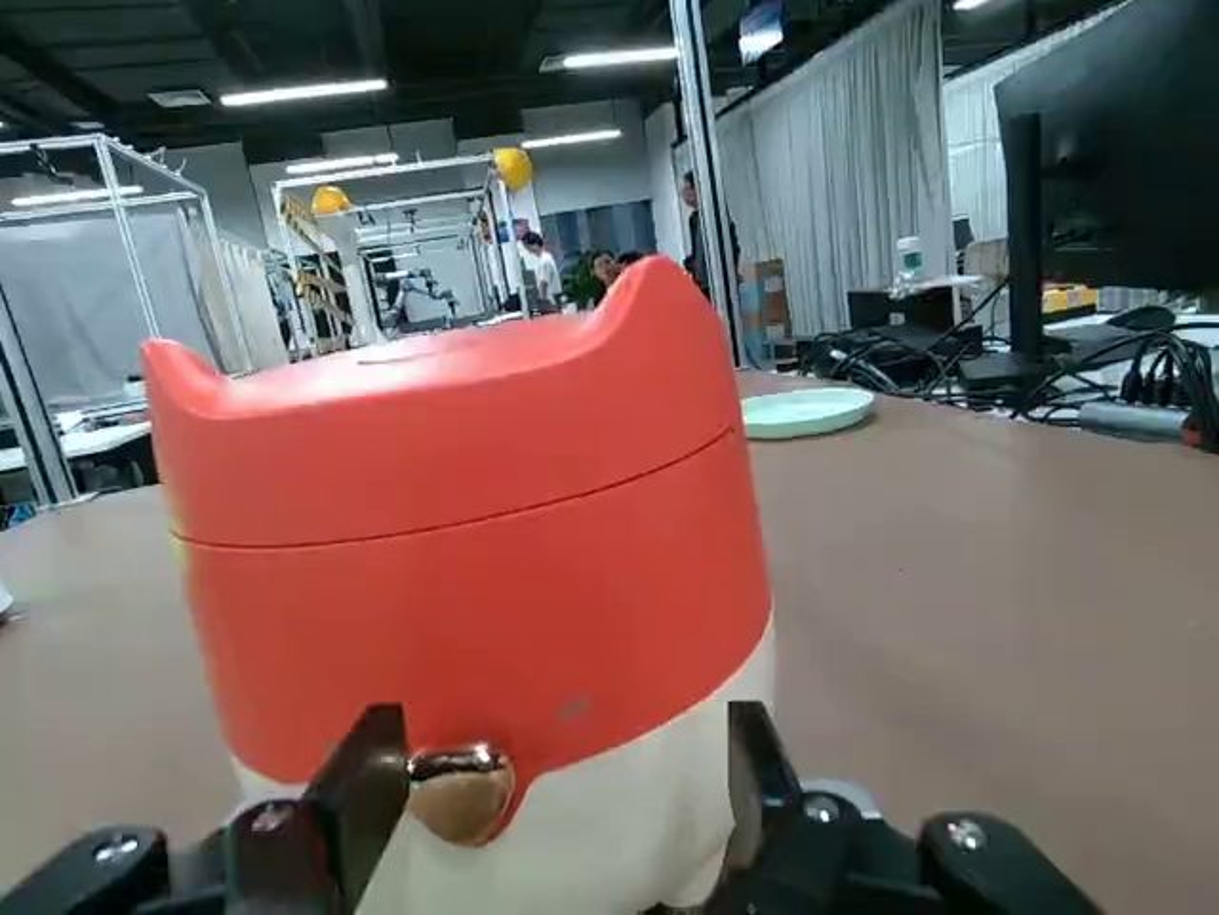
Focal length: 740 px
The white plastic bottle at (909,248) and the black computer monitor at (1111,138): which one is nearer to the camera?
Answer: black computer monitor
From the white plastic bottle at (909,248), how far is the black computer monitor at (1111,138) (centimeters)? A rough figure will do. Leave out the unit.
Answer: 49
